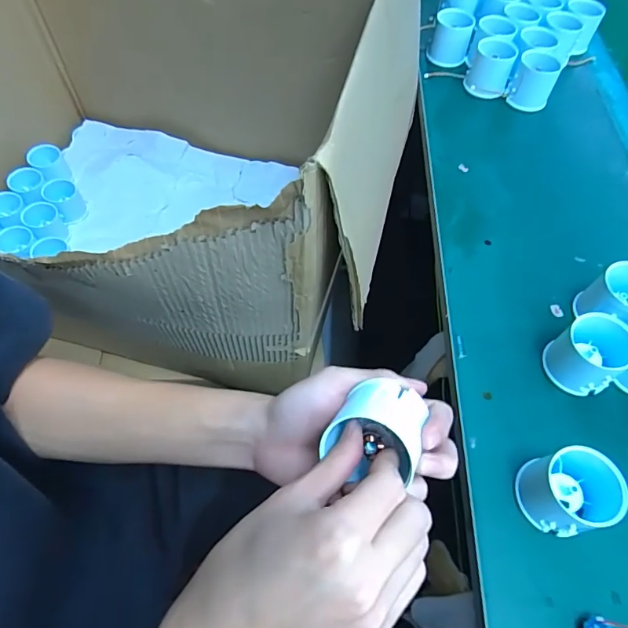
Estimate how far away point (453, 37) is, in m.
0.604
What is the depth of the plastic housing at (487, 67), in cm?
59.6
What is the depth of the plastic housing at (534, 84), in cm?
58.1
